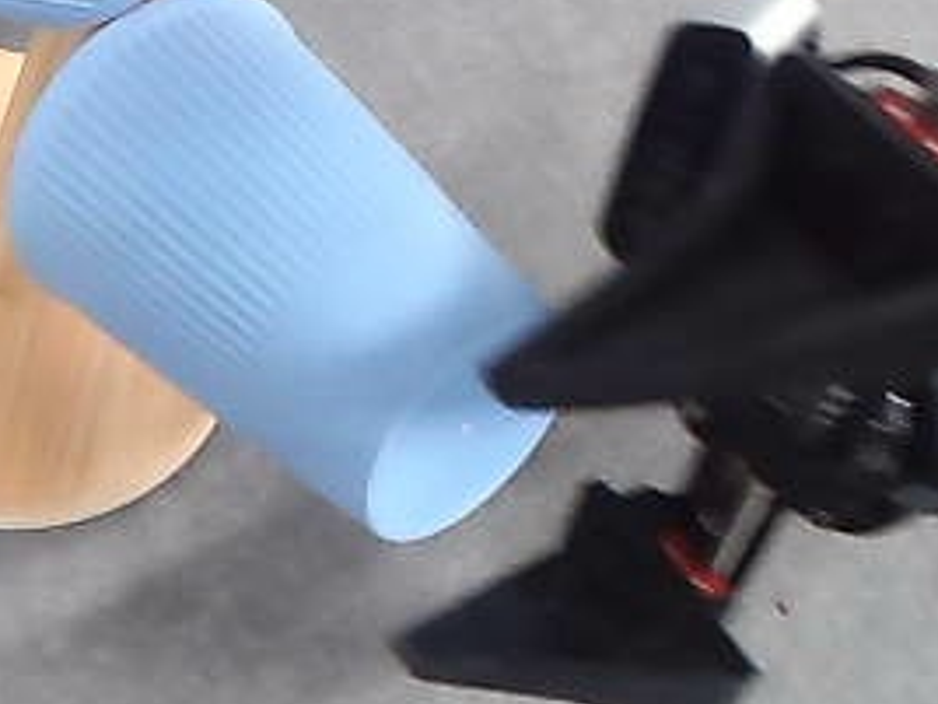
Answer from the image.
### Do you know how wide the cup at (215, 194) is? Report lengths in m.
About 0.065 m.

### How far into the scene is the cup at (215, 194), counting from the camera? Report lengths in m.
0.299 m from the camera.

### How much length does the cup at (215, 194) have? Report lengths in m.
around 0.120 m

